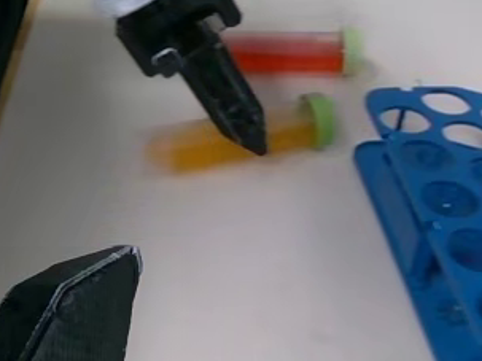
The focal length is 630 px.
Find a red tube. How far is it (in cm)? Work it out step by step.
Position in the image: (287, 51)
Endpoints: (286, 34), (286, 75)
Apparent size = 75 − 34 = 41 px
Actual size ≈ 3.0 cm
Depth = focal length × actual size ÷ apparent size = 630 × 3.0 ÷ 41 = 46.1 cm
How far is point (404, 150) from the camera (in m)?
0.336
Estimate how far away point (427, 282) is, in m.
0.305
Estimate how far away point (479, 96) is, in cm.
38.0
